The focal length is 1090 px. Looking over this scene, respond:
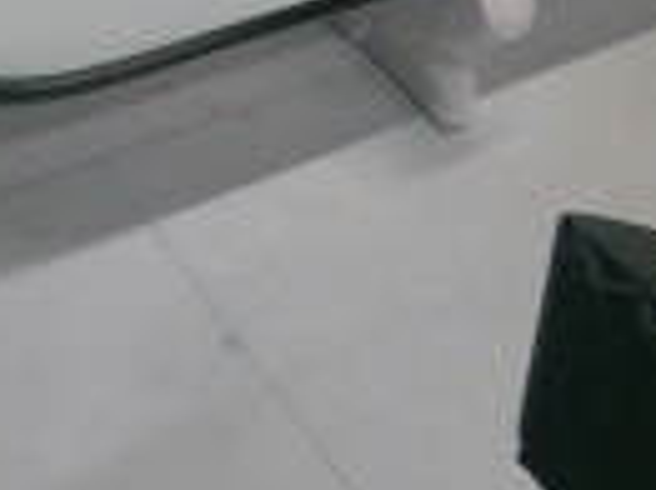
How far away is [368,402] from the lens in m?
0.179

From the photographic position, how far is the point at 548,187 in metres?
0.227

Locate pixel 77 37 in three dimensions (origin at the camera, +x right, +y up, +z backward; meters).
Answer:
(-0.037, 0.030, -0.160)

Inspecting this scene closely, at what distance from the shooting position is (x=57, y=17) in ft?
0.518

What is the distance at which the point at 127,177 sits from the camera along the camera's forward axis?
0.192m

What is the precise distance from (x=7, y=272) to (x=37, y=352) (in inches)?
0.62

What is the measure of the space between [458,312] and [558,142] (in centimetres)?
5.4

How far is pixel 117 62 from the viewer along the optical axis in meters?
0.164

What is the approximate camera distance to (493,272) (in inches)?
8.16

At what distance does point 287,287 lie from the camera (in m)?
0.189

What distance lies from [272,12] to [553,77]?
87mm

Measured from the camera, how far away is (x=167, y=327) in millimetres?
175

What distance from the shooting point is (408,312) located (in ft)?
0.638

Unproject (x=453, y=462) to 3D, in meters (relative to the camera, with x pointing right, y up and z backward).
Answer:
(0.019, -0.035, -0.178)

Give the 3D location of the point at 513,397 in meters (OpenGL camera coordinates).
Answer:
(0.030, -0.026, -0.191)

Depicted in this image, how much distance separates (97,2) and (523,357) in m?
0.094
